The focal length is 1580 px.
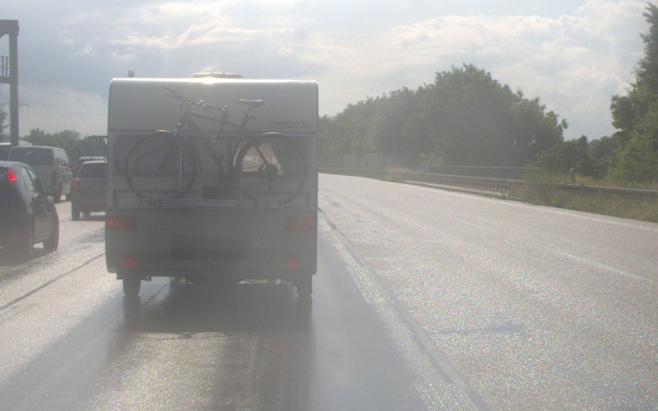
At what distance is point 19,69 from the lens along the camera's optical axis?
7359 cm

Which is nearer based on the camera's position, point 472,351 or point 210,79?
point 472,351

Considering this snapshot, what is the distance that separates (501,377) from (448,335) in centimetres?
289

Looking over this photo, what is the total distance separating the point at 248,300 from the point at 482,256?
9.94 m

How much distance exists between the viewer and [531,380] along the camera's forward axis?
11.0 m

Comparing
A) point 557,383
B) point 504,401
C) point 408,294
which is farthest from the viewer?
point 408,294

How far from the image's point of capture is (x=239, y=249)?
51.9 feet

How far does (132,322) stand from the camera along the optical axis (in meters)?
15.7

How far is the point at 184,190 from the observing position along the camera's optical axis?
15.7 m

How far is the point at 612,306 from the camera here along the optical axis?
16754 millimetres

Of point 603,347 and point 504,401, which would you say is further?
point 603,347

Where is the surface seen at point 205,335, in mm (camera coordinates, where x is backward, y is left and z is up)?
(-13719, 1070, -1118)

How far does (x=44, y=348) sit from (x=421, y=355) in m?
2.99

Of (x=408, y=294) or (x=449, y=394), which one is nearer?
(x=449, y=394)

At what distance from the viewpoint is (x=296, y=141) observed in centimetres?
1547

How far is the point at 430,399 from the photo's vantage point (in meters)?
9.95

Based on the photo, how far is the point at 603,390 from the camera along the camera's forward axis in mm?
10694

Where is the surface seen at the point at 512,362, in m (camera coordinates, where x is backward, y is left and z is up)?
(-12.23, -1.41, -1.20)

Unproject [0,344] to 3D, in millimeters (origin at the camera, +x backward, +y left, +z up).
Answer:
(-12937, 2687, -1132)

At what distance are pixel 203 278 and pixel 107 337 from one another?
1.18 metres

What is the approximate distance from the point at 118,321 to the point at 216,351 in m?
2.52

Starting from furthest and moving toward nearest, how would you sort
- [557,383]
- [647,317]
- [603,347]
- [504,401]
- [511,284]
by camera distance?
[511,284] → [647,317] → [603,347] → [557,383] → [504,401]

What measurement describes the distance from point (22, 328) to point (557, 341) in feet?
15.7
